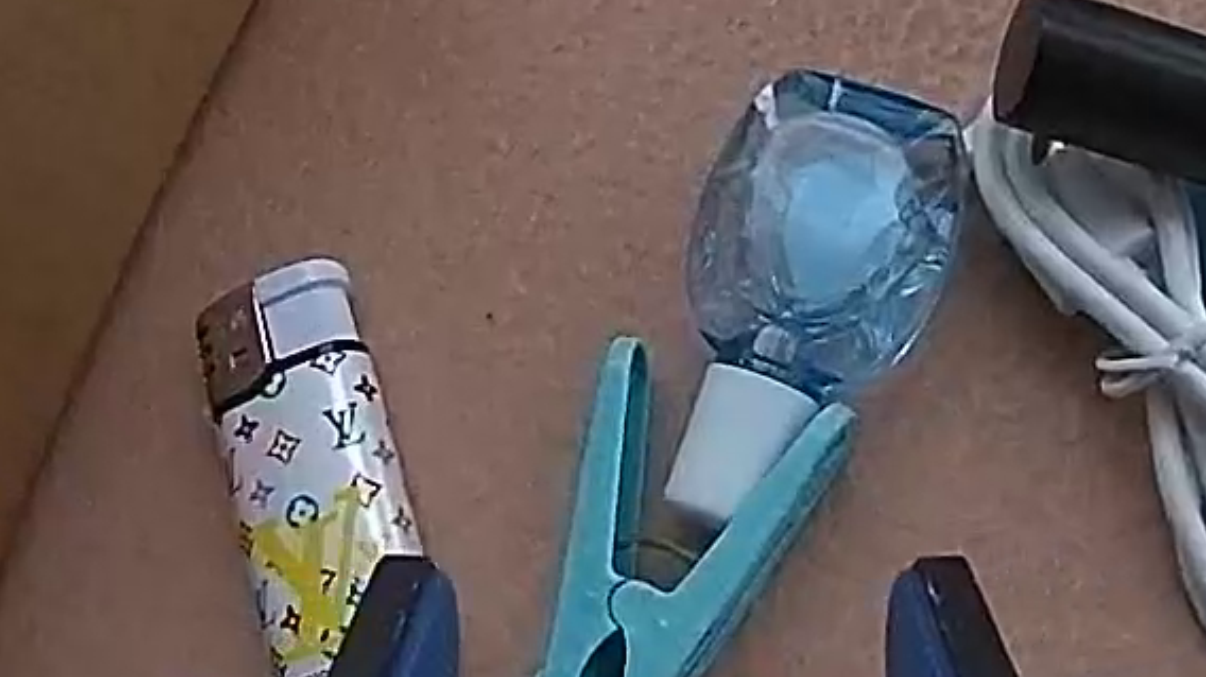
Prompt: Suppose a robot labels objects in order along a horizontal pass, and the small blue bottle at x=831, y=202 gets an earlier label than the patterned lighter. Did it start at the left or right?
Response: right

Prompt: Rotate the picture 90 degrees clockwise. Does the patterned lighter end up below or above the small blue bottle at x=831, y=202?
Response: above

